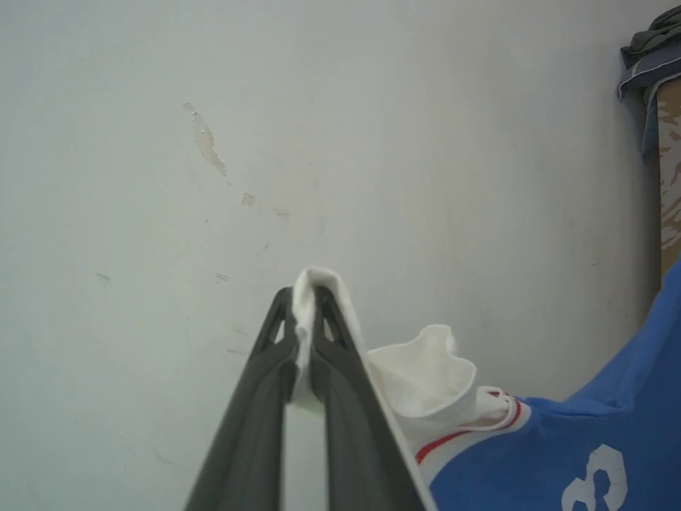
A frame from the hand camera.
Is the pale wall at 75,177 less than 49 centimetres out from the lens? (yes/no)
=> Yes
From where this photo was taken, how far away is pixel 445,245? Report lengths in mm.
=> 582
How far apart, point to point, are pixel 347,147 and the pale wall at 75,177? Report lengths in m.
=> 0.342
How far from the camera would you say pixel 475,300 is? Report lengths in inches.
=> 24.2
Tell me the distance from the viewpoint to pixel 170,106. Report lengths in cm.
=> 41.1
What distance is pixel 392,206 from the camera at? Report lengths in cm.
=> 53.8
